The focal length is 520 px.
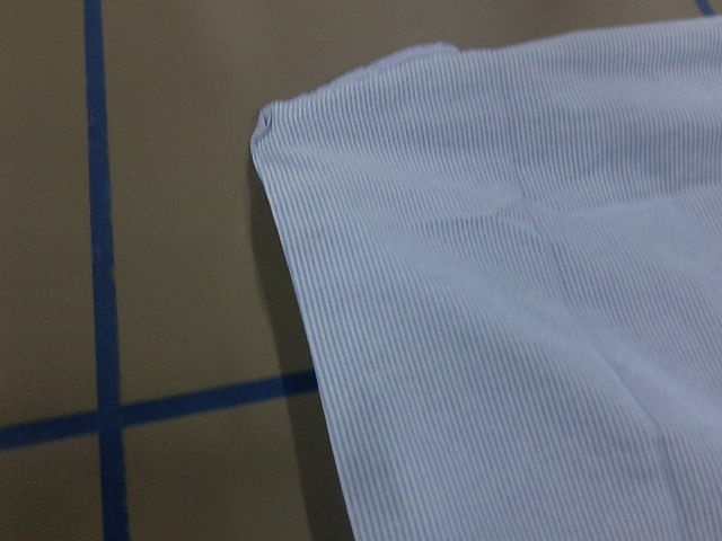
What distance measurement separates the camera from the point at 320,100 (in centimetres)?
24.7

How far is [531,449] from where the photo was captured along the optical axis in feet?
0.660

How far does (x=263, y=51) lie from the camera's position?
262mm

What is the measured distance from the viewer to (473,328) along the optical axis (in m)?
0.211

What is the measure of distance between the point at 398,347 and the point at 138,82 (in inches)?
6.79

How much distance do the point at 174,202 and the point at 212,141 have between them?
3.4cm

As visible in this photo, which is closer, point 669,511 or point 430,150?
point 669,511

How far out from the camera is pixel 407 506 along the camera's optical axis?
0.626 feet

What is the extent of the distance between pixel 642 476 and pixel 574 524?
3.2 centimetres

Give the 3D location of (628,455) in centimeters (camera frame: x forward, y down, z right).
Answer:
(20.0, 7.0, 10.2)

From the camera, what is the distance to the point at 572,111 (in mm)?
260

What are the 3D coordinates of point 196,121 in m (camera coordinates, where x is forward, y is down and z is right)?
(0.243, -0.071, -0.076)

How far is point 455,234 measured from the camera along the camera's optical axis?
23.3 centimetres

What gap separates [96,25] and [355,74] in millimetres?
128

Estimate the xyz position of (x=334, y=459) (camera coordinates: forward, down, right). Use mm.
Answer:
(200, 71, -10)

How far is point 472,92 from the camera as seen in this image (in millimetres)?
256

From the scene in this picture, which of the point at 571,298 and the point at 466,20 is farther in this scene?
the point at 466,20

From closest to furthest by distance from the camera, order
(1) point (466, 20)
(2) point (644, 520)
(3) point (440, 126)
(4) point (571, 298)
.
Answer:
(2) point (644, 520), (4) point (571, 298), (3) point (440, 126), (1) point (466, 20)

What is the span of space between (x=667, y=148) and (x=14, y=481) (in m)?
0.319

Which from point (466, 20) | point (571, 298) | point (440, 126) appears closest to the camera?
point (571, 298)

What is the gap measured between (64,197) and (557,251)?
0.217 meters

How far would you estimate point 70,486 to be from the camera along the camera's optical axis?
0.191 m

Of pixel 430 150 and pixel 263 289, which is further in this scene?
pixel 430 150
